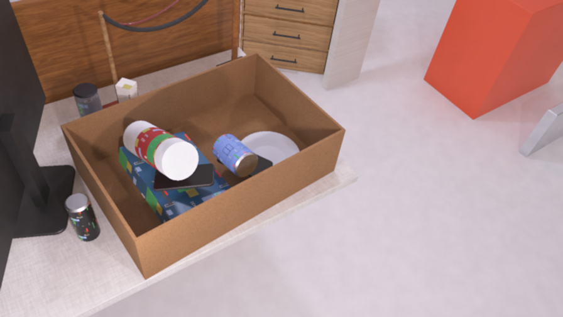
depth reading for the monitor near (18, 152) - 1.0 meters
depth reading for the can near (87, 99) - 1.3 meters
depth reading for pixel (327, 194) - 1.3 meters
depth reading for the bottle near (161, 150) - 1.0 meters
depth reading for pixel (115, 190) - 1.2 meters
